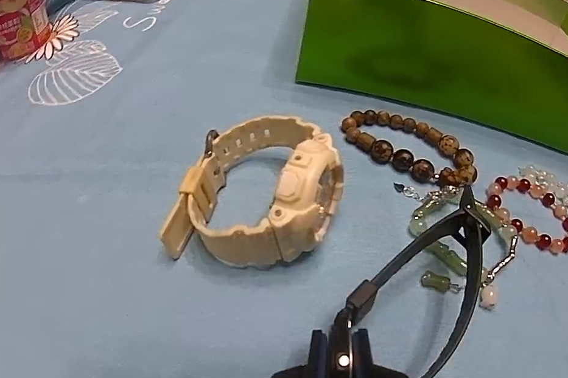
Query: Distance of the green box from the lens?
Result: ~0.171 meters.
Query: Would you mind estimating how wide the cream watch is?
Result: ~0.066 meters.
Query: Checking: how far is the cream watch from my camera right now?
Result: ~0.127 meters.
